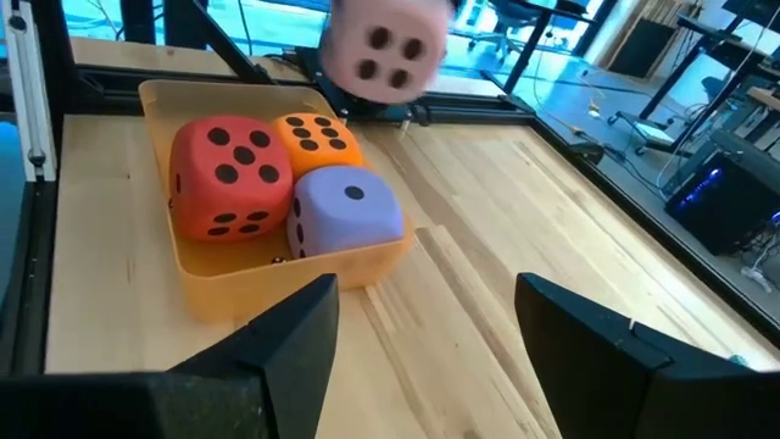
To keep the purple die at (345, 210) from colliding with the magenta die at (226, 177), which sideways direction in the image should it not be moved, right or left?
Left
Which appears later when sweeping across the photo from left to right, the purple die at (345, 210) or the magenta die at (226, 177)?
The purple die
